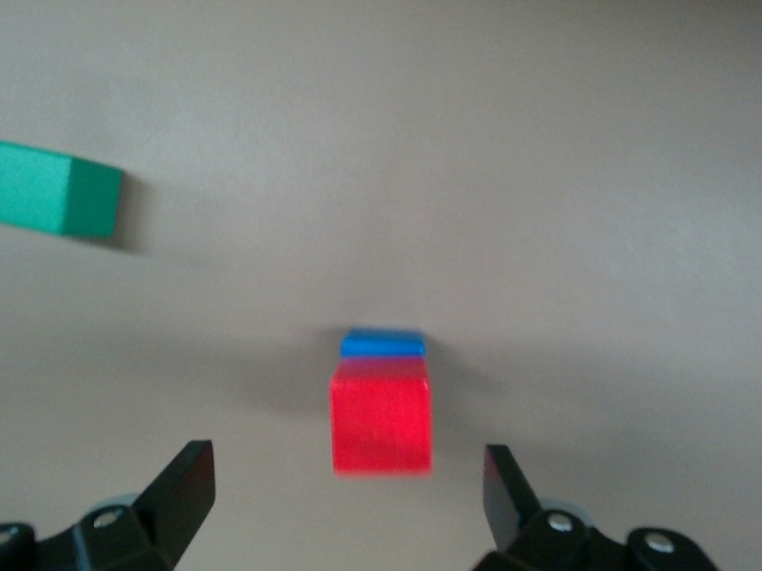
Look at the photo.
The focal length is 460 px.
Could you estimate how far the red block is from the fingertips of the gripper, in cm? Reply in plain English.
The gap between the jaw tips and the red block is about 5.2 cm.
